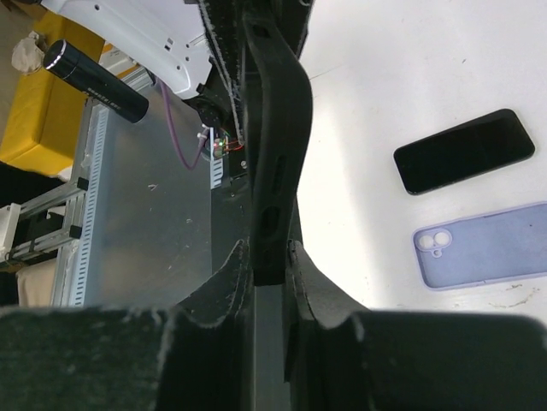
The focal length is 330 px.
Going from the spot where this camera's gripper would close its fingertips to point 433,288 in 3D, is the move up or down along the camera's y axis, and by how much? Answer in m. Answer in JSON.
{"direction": "down", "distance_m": 0.073}

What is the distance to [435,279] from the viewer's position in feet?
1.250

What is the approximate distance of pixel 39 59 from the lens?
1.994m

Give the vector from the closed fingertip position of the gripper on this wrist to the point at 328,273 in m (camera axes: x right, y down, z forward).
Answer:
(0.073, 0.070, 0.296)

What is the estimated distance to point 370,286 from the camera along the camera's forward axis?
41.4 cm

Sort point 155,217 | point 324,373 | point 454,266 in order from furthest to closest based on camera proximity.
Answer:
point 155,217
point 454,266
point 324,373

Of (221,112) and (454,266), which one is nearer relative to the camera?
(454,266)

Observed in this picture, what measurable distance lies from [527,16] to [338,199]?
1.098 ft

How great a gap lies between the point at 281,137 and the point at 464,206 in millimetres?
384

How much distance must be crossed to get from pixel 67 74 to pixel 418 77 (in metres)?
0.614

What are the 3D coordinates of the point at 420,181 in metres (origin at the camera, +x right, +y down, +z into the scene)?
(0.183, -0.033, 0.418)

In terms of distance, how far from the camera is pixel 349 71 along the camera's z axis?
1.744ft

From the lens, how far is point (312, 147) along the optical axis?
521mm

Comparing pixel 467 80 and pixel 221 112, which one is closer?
pixel 467 80

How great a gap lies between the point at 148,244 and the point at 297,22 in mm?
556

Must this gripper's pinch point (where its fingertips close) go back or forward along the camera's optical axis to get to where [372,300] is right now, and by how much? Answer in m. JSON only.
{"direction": "forward", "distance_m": 0.258}

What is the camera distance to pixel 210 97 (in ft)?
1.644

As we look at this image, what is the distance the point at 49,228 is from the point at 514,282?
3.090 feet

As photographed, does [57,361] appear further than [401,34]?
No

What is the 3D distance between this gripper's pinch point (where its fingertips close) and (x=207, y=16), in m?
0.117

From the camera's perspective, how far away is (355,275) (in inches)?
16.83

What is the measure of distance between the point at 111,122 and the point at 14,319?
907 millimetres

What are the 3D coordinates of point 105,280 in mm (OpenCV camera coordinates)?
(-338, 144, 659)

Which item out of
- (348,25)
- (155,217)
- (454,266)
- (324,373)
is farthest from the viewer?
(155,217)

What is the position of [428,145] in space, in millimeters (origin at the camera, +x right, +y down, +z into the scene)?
(198, -80, 426)

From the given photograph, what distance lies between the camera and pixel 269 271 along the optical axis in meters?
0.111

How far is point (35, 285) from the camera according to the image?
85.9cm
